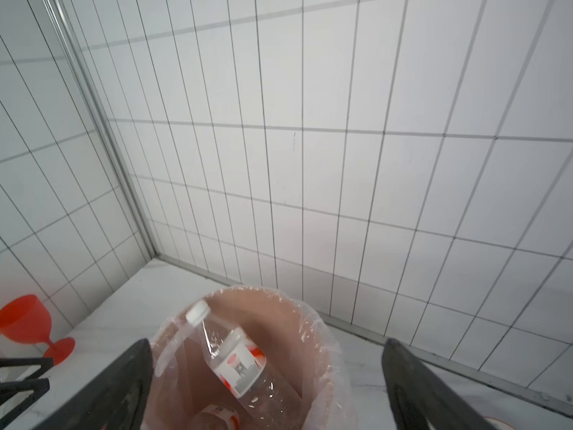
> Checking: how far is the spot at pixel 80,396 from my camera right now?
~6.0 cm
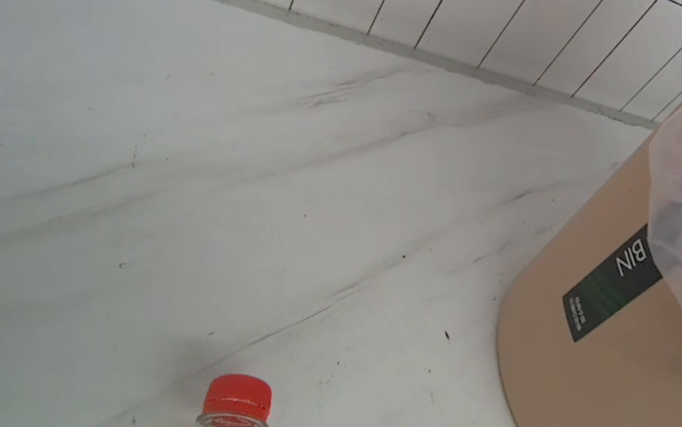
> Checking: how far is the spot at pixel 549,128 from my camera right now?
~55.1 cm
